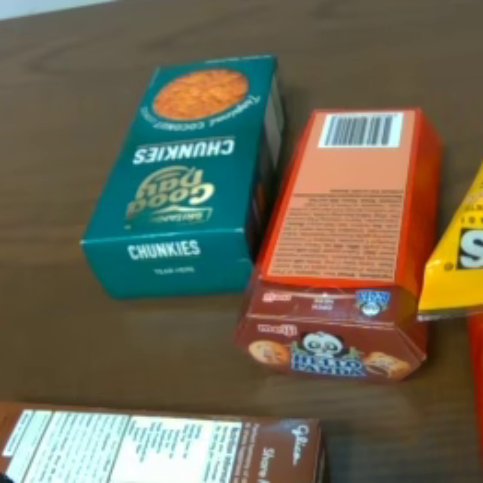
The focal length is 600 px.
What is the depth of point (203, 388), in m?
0.267
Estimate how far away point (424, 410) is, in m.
0.245
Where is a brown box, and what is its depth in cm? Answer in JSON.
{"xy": [330, 323], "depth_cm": 23.2}
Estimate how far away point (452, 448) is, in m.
0.232
